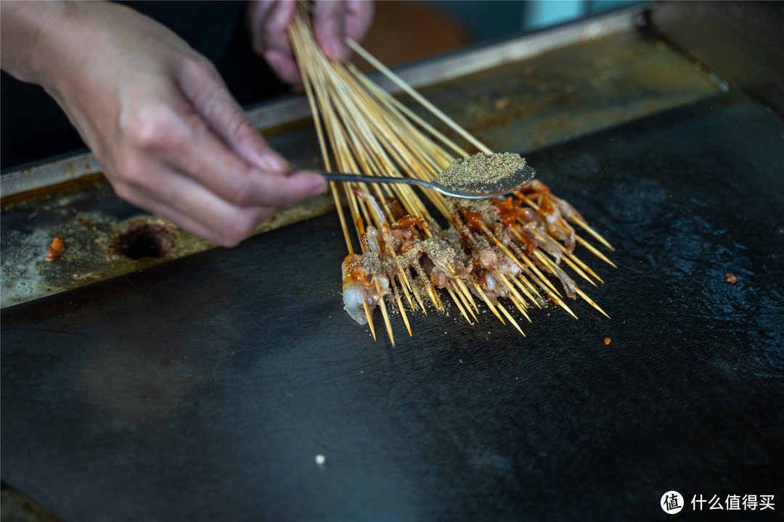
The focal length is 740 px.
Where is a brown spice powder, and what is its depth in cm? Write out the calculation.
Pixel: (480, 170)
Edge pixels: (433, 180), (525, 160)
Apparent size = √((525 − 433)² + (180 − 160)²) = 94 px
True size ≈ 5.5 cm
Depth = focal length × true size ÷ apparent size = 740 × 5.5 ÷ 94 = 43.3 cm
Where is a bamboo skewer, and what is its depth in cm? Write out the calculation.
Pixel: (421, 156)
Edge pixels: (290, 30), (529, 321)
Apparent size = √((529 − 290)² + (321 − 30)²) = 377 px
True size ≈ 24.1 cm
Depth = focal length × true size ÷ apparent size = 740 × 24.1 ÷ 377 = 47.3 cm
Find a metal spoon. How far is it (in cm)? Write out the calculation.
Pixel: (451, 191)
Edge pixels: (319, 172), (529, 181)
Apparent size = √((529 − 319)² + (181 − 172)²) = 210 px
True size ≈ 12.2 cm
Depth = focal length × true size ÷ apparent size = 740 × 12.2 ÷ 210 = 43.0 cm
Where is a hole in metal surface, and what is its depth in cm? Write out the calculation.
Pixel: (145, 238)
Edge pixels: (112, 243), (176, 235)
Apparent size = √((176 − 112)² + (243 − 235)²) = 64 px
True size ≈ 4.1 cm
Depth = focal length × true size ÷ apparent size = 740 × 4.1 ÷ 64 = 47.4 cm
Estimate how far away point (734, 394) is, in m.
0.38
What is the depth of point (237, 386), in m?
0.39
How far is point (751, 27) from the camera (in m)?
0.52
